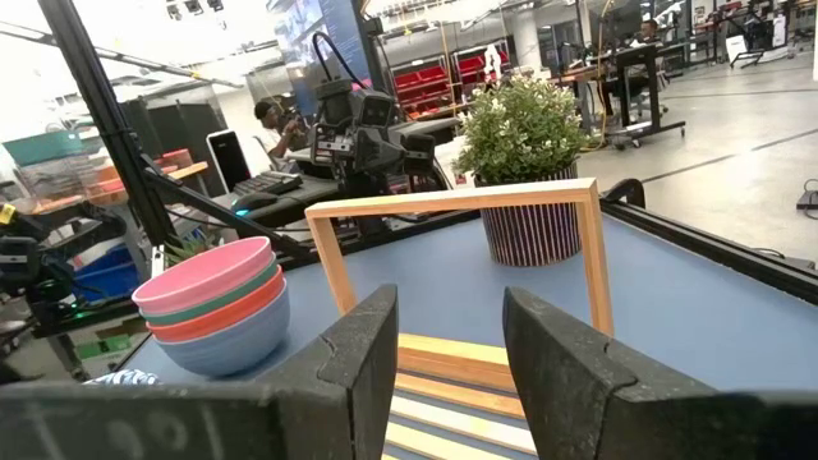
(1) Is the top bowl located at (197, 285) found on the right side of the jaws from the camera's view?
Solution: no
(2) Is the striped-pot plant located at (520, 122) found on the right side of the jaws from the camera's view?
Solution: yes
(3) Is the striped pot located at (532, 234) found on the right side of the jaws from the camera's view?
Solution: yes
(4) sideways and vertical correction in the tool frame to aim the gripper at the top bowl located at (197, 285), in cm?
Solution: left by 22.0 centimetres, then down by 13.7 centimetres
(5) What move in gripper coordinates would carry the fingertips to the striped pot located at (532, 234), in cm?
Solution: right by 14.3 centimetres, then down by 13.0 centimetres, then forward by 38.9 centimetres
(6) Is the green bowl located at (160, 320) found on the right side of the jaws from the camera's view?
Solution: no
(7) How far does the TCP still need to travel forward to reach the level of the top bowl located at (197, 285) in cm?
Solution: roughly 26.6 centimetres
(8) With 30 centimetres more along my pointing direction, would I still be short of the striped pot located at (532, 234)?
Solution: yes
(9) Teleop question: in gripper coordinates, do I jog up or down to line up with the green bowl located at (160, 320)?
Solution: down
